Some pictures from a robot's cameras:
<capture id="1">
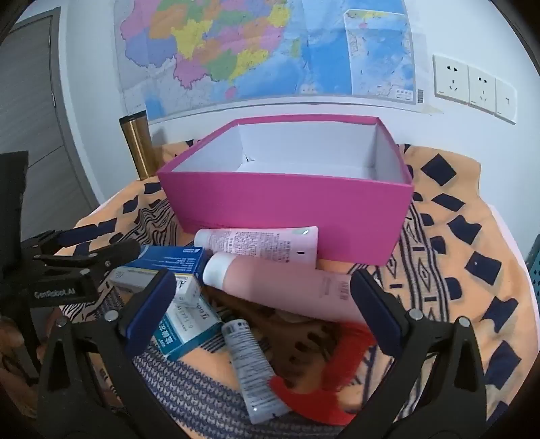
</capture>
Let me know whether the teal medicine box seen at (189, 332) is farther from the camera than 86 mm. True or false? true
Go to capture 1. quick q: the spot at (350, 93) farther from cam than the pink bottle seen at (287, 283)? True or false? true
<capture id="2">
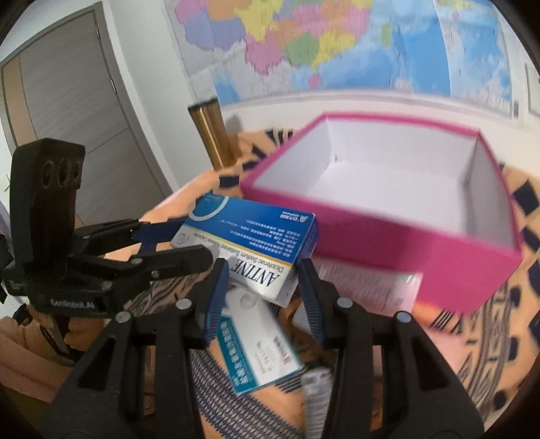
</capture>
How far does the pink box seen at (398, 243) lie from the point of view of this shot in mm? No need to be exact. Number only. 132
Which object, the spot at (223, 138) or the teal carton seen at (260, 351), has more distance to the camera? spot at (223, 138)
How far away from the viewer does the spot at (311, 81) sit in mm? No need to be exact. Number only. 366
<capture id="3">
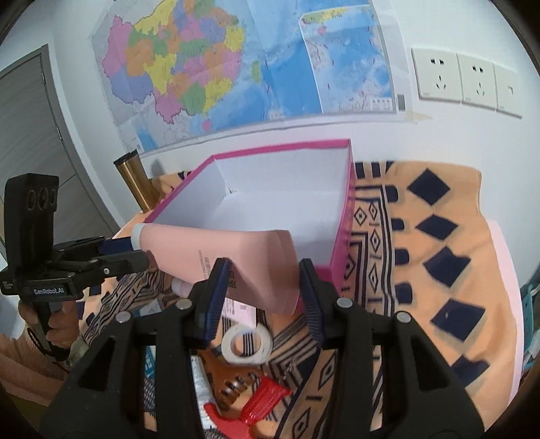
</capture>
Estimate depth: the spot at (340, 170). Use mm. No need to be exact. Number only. 340
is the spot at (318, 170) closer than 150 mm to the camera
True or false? false
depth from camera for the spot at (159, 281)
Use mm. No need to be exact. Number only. 330
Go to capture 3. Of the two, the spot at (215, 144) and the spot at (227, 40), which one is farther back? spot at (215, 144)
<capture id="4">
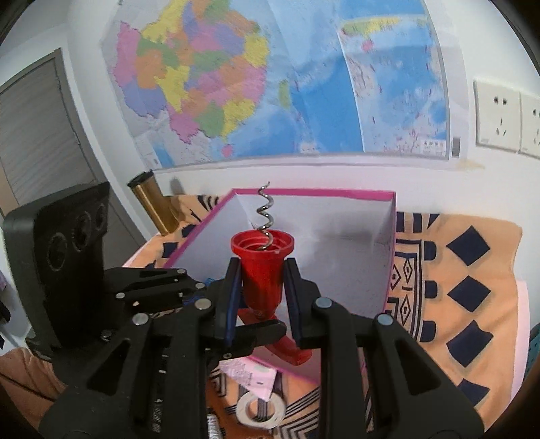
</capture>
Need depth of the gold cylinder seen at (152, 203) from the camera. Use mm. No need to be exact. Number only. 530
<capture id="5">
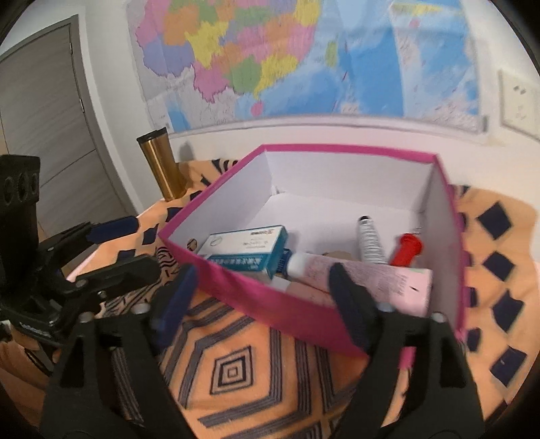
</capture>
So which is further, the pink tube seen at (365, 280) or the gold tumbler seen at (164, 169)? gold tumbler
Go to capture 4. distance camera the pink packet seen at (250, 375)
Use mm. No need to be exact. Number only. 186
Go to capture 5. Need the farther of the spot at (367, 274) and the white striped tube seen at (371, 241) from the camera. white striped tube seen at (371, 241)
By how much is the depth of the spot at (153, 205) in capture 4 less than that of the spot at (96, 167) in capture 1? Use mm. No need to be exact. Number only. 481
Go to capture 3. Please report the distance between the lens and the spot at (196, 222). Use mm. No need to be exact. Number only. 409
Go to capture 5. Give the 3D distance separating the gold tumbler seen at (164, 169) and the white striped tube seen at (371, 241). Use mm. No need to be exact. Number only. 491
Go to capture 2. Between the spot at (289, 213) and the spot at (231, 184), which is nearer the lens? spot at (289, 213)
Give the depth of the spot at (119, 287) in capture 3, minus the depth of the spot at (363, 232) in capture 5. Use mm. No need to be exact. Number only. 92
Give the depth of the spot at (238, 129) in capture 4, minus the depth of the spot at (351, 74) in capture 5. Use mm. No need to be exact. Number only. 133
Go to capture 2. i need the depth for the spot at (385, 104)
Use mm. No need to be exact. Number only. 293
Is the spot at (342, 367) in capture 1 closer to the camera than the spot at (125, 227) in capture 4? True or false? true
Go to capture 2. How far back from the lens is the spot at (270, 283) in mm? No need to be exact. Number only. 109
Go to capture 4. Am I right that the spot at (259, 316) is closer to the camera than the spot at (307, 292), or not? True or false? false
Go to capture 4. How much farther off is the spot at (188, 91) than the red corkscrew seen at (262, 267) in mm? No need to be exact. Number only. 267
